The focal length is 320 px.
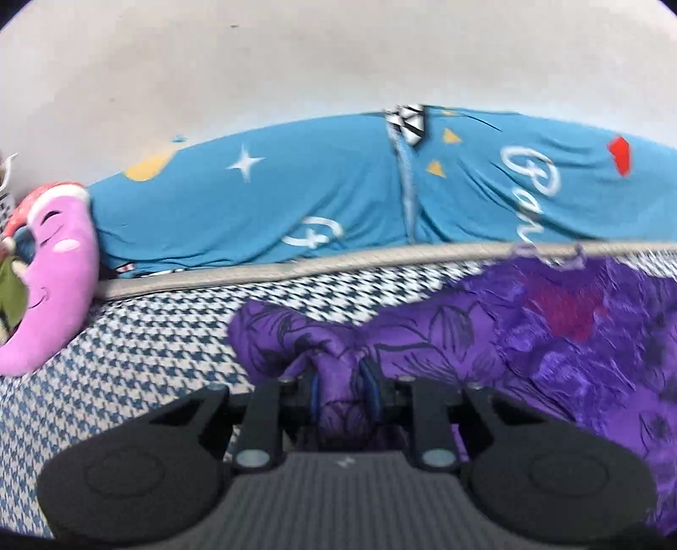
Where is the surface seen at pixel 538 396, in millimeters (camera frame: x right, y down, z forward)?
(134, 73, 182)

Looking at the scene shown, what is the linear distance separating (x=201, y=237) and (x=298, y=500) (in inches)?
16.21

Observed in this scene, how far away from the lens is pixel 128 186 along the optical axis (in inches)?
15.10

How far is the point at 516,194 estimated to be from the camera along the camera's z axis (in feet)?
1.085

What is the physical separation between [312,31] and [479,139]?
0.874ft

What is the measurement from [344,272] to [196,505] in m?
0.330

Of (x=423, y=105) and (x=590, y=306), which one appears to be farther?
(x=423, y=105)

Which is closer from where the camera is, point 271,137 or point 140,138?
point 271,137

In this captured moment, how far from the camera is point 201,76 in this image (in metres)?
0.357

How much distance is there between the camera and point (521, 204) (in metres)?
0.333

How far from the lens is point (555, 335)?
0.217 m

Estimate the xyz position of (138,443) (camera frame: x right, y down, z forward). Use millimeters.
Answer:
(-52, 38, 59)

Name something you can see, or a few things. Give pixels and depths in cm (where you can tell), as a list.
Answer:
- houndstooth bedcover (139, 339): 31.8 cm
- pink plush toy (55, 275)
- blue printed sheet (297, 198): 36.6 cm
- pale wall (297, 63): 35.0 cm
- purple floral garment (529, 335): 21.5 cm

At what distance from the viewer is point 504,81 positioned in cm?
33.3

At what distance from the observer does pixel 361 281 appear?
1.134 feet

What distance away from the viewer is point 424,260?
0.354m

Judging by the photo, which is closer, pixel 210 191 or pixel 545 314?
pixel 545 314

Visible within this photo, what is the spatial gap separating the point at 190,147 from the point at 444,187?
1.137ft
